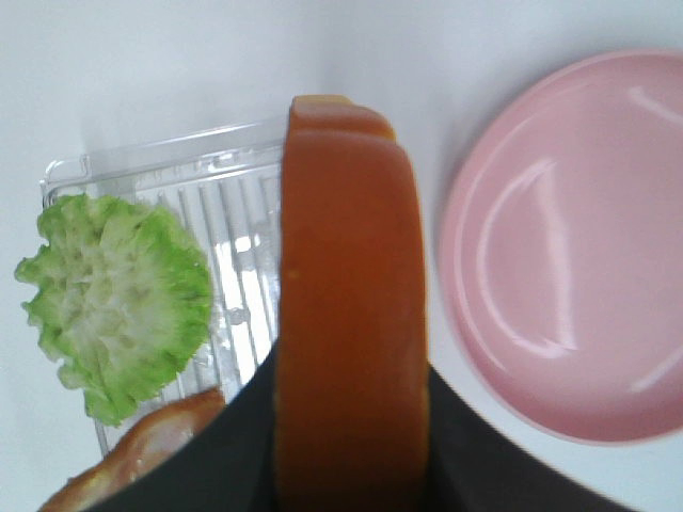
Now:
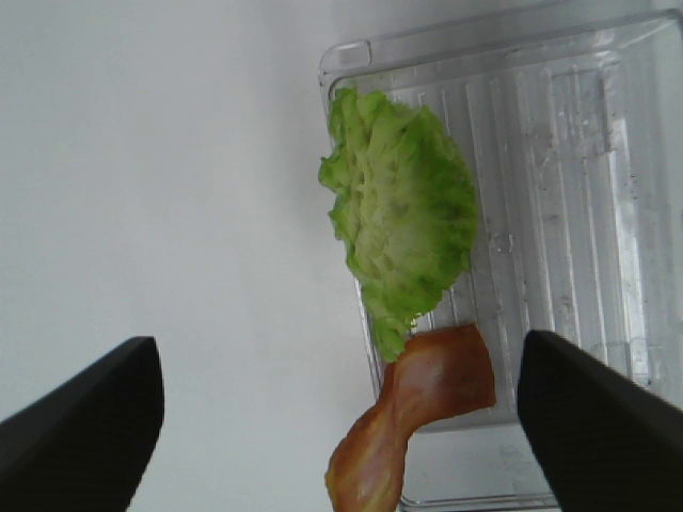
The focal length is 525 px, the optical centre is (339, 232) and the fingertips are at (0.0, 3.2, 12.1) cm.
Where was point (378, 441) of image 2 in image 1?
[97, 496]
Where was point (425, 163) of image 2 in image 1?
[163, 252]
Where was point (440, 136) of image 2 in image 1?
[174, 229]
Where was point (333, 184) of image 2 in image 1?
[38, 279]
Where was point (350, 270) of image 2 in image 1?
[43, 351]
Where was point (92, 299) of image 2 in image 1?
out of view
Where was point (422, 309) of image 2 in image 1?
[165, 380]
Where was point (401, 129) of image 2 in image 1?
[136, 225]
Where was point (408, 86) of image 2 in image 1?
[150, 188]
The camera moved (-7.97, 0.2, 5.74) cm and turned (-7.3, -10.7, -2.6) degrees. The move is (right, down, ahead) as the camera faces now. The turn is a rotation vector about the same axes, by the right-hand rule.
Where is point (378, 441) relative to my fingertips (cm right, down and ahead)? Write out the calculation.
Match in image 1: (97, 496)
Lens distortion: small
Corrected for the turn = (97, 496) rotated by (7.3, 10.7, 2.6) degrees = (208, 395)
Disparity in x = 208 - 378 = -170 px
Pixels from centre = 208 - 339 = -131 px
Depth = (focal length * move right - pixels from centre * move ahead) / disparity = (525 * (-7.97) - (-131) * 5.74) / (-170) = (-4184.25 - (-751.94)) / (-170) = -3432.31 / (-170) = 20.2 cm
Right of the camera = (x - centre x) * depth / focal length = (378 - 339) * 20.2 / 525 = 1.5 cm
Down from the camera = (y - centre y) * depth / focal length = (441 - 232) * 20.2 / 525 = 8.0 cm
From the fingertips = (right, down, depth) - fingertips = (1.5, 8.0, 20.2) - (0.0, 3.2, 12.1) = (1.5, 4.8, 8.1) cm
If I closed now, would that point be between the fingertips? no
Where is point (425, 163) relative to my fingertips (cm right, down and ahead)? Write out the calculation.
Match in image 1: (163, 252)
Lens distortion: small
Corrected for the turn = (163, 252) rotated by (7.3, 10.7, 2.6) degrees = (267, 180)
Disparity in x = 267 - 425 = -158 px
Pixels from centre = 267 - 339 = -72 px
Depth = (focal length * move right - pixels from centre * move ahead) / disparity = (525 * (-7.97) - (-72) * 5.74) / (-158) = (-4184.25 - (-413.28)) / (-158) = -3770.97 / (-158) = 23.9 cm
Right of the camera = (x - centre x) * depth / focal length = (425 - 339) * 23.9 / 525 = 3.9 cm
Down from the camera = (y - centre y) * depth / focal length = (163 - 232) * 23.9 / 525 = -3.1 cm
From the fingertips = (right, down, depth) - fingertips = (3.9, -3.1, 23.9) - (0.0, 3.2, 12.1) = (3.9, -6.3, 11.8) cm
If I closed now, would that point be between the fingertips? no
